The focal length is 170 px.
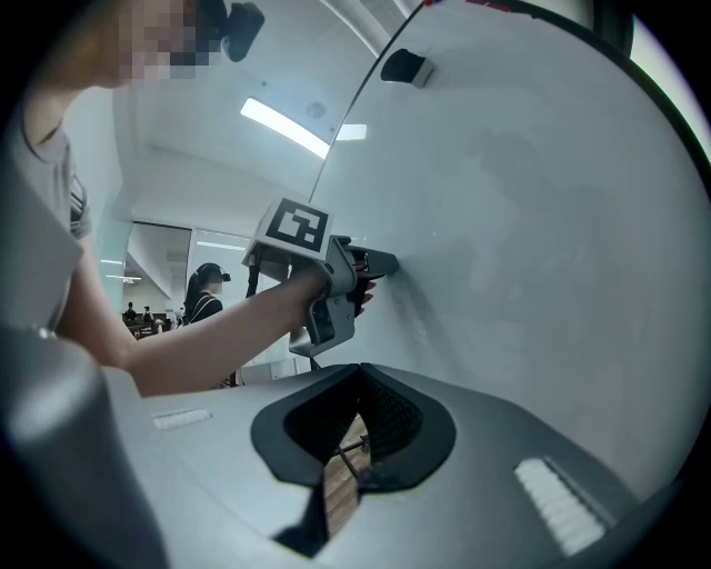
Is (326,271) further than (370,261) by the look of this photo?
No

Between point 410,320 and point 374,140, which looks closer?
point 410,320

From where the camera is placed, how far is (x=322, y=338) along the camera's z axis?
159 millimetres

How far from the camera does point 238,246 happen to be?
2.21 m

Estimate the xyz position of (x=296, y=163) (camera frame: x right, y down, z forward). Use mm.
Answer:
(-962, -1850, 2224)

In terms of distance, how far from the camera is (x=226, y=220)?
204.7 cm

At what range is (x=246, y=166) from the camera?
201.9cm

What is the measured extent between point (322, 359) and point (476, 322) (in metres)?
0.70

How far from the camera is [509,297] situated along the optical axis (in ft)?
0.39

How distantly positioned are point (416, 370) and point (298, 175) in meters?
3.14

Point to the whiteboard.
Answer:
[534,221]

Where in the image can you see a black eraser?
(406, 67)

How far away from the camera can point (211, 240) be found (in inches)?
75.35

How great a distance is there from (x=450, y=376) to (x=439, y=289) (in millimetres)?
107

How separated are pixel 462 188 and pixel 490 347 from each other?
168 mm

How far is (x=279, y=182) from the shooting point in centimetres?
253.4

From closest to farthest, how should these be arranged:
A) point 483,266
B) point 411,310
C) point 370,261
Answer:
point 483,266 < point 370,261 < point 411,310

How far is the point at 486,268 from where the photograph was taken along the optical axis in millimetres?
139

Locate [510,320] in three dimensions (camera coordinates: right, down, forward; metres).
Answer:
(0.137, 0.035, 0.118)
